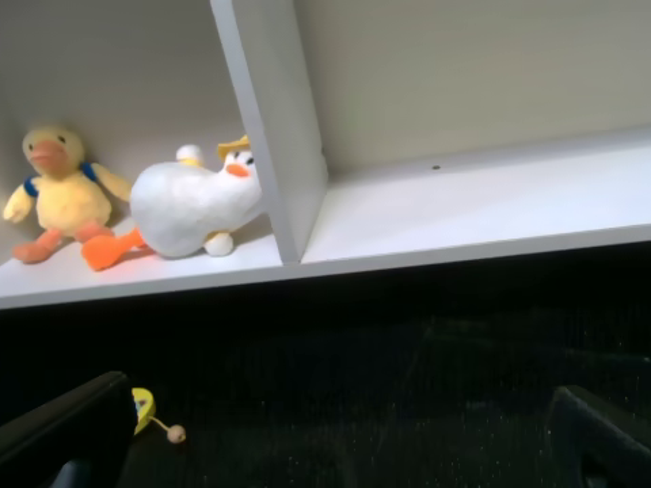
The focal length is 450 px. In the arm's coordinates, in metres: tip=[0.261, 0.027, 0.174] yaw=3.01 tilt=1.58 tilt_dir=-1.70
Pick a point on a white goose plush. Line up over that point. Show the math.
White goose plush: at (193, 204)
Going straight down, the gripper lands: below the picture
Gap right in the picture ≈ -0.129 m
Gap up in the picture ≈ 0.237 m
Picture right, in the arm's axes = (cos(yaw), sin(yaw)) = (cos(3.01), sin(3.01)) = (-0.991, 0.131)
Picture up, in the arm's axes = (-sin(yaw), cos(yaw)) = (-0.131, -0.991)
Move = gap right × picture right + gap up × picture up = -0.129 × (-0.991, 0.131) + 0.237 × (-0.131, -0.991) = (0.097, -0.252) m
Goal = tip + move = (0.261, 0.027) + (0.097, -0.252) = (0.358, -0.225) m
Distance to move = √(0.097² + (-0.252)²) = 0.270 m
Lined up before the move (within 0.02 m)? 0.270 ≥ 0.02, so no
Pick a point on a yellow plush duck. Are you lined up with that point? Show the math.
Yellow plush duck: at (72, 208)
Going straight down, the gripper lands: below the picture
Gap right in the picture ≈ -0.282 m
Gap up in the picture ≈ 0.314 m
Picture right, in the arm's axes = (cos(yaw), sin(yaw)) = (cos(3.01), sin(3.01)) = (-0.991, 0.131)
Picture up, in the arm's axes = (-sin(yaw), cos(yaw)) = (-0.131, -0.991)
Move = gap right × picture right + gap up × picture up = -0.282 × (-0.991, 0.131) + 0.314 × (-0.131, -0.991) = (0.238, -0.348) m
Goal = tip + move = (0.261, 0.027) + (0.238, -0.348) = (0.499, -0.321) m
Distance to move = √(0.238² + (-0.348)²) = 0.422 m
Lined up (within 0.02 m)? 0.422 ≥ 0.02, so no
